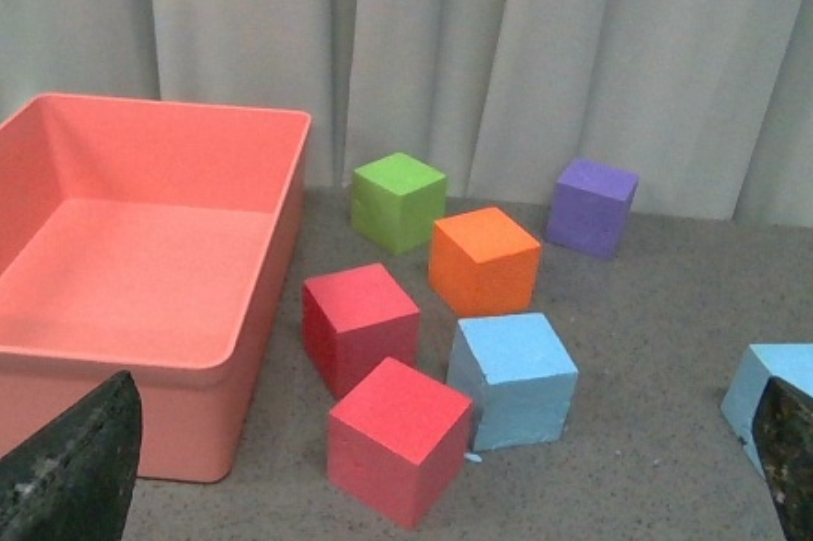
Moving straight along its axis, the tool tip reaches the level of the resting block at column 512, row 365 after 27.5 cm.
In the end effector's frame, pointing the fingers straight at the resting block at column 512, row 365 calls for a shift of 7.5 cm right and 20.3 cm down.
